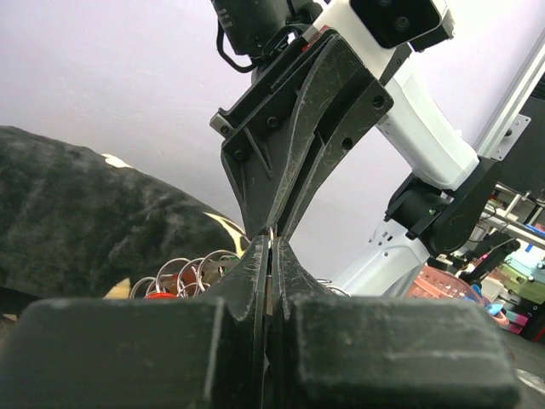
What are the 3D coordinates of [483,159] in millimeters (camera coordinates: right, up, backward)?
(250, 55, -392)

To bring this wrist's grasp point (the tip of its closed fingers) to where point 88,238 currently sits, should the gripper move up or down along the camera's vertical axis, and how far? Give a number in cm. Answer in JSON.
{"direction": "down", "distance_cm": 2.4}

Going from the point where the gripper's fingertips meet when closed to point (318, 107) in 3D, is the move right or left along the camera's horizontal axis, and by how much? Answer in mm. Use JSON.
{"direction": "right", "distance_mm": 27}

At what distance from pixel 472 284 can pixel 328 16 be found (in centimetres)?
126.2

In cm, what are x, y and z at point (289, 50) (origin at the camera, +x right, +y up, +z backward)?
(1.0, 9.4, -20.2)

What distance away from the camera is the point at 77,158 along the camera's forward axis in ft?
1.591

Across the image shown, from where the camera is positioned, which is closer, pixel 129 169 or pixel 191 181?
pixel 129 169

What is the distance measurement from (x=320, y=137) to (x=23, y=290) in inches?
15.83

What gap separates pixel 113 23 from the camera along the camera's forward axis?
0.644 meters

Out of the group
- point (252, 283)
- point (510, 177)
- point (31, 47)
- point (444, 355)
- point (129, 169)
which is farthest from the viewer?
point (510, 177)

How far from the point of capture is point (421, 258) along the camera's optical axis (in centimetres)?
42.0

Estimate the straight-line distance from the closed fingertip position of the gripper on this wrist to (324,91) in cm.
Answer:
9.3

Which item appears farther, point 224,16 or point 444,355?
point 224,16

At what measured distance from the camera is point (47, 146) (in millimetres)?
478

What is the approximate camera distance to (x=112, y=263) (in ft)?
1.380

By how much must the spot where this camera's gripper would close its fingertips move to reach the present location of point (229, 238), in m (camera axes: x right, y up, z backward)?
(-0.061, -0.030, -0.338)

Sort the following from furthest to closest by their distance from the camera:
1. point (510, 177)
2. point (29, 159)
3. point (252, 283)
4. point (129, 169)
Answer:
point (510, 177)
point (129, 169)
point (29, 159)
point (252, 283)

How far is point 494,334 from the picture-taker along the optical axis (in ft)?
0.107

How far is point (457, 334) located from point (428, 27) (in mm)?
207

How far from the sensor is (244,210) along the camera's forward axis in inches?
7.28

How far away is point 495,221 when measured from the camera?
91.8 cm

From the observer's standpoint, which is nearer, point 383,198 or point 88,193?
point 88,193

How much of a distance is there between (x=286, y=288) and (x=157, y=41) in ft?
2.301

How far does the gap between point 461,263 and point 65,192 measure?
47.75 inches

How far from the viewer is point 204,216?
50.8 cm

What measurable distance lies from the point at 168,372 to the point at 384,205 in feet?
2.493

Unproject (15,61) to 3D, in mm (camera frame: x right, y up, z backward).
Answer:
(-516, 289, -663)
